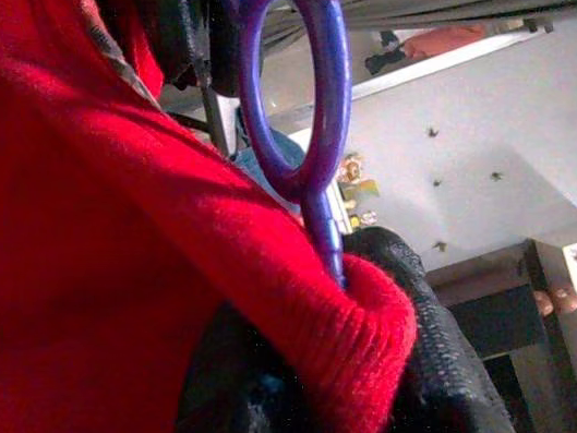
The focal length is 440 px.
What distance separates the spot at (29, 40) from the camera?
8.8 cm
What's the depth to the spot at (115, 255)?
9.0 cm
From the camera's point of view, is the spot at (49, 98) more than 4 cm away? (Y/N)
Y
